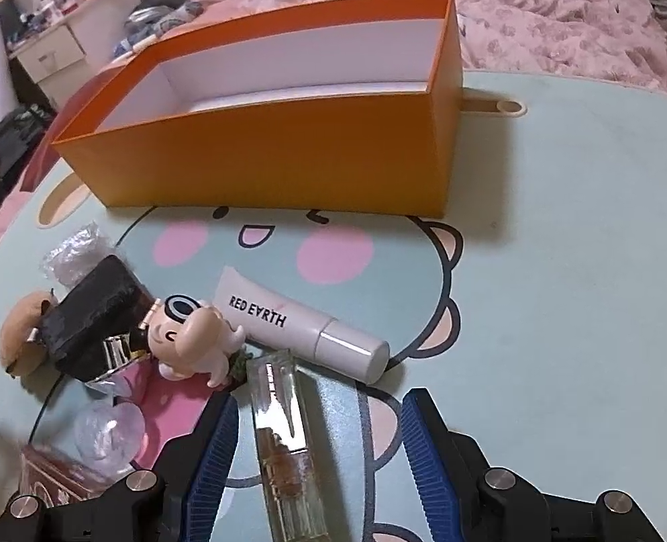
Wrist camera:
In this image, is the small figurine seen at (192,338) over 9 inches away from the camera? True or false?
=> false
How do the open orange box seen at (266,160) and the white tube seen at (300,324) compare, which is closer to the camera?
=> the white tube
Please give distance of the brown card box seen at (52,472) from the mint table seen at (588,240). Measure in inches.
=> 10.0 inches
what is distance between the open orange box seen at (266,160) and the point at (323,457)
Measure in inches.
=> 5.1 inches
From this vantage point, how far off is the brown card box seen at (52,472)? Measure in inches.
=> 5.1 inches
If I drew a straight line from the white tube seen at (300,324) to the point at (288,115), how long would it be? Measure in inches.
=> 3.3 inches
Can you tell me which is farther away, the black pouch seen at (92,318) or the crinkled plastic wrapper seen at (75,254)?
=> the crinkled plastic wrapper
The point at (196,152) is further than the point at (323,457) by how much? Measure in inches.
=> 2.1 inches
